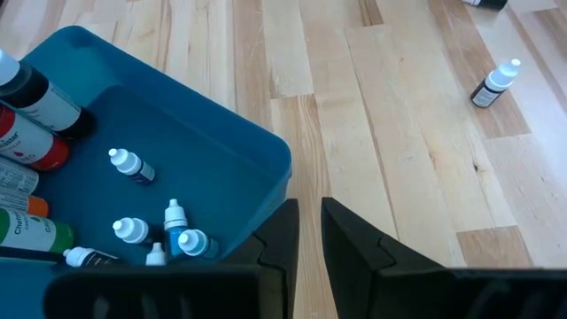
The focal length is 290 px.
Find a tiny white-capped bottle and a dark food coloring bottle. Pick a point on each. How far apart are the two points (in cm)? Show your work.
Tiny white-capped bottle: pixel (130, 165), depth: about 22.6 cm
Dark food coloring bottle: pixel (30, 93), depth: about 22.3 cm
Offset in the image plane: about 9.6 cm
Depth offset = 22.6 - 22.3 = 0.3 cm
Distance = sqrt(offset in the image plane^2 + depth offset^2) = sqrt(9.6^2 + 0.3^2) = 9.6 cm
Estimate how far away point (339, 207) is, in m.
0.096
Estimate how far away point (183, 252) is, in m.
0.210
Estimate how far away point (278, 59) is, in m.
0.303
